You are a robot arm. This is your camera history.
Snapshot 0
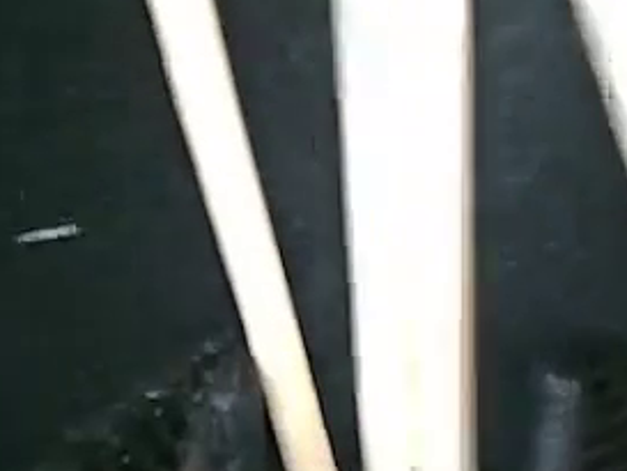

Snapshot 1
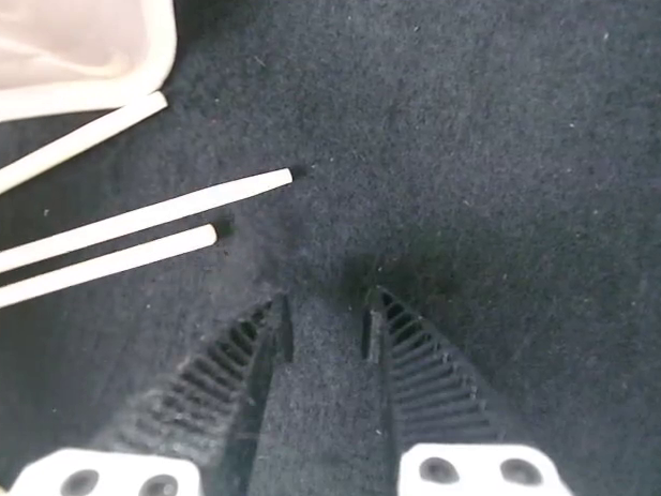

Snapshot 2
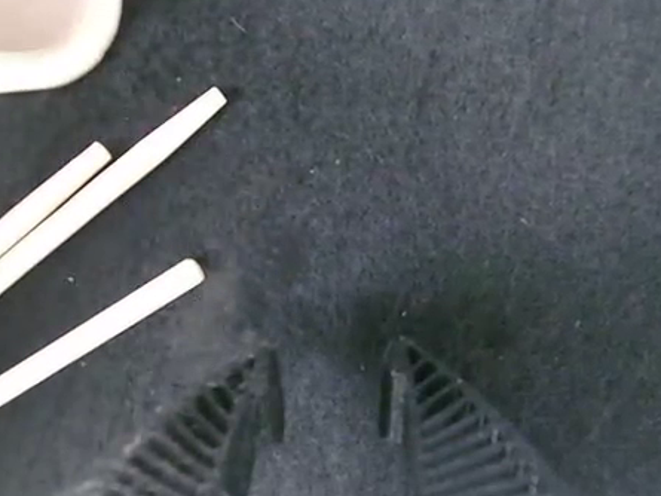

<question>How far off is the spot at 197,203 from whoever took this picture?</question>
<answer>0.145 m</answer>
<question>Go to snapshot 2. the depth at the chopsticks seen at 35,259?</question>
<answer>0.149 m</answer>
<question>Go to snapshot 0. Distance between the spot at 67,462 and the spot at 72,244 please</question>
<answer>0.023 m</answer>
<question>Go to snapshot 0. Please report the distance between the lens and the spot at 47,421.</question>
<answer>0.120 m</answer>
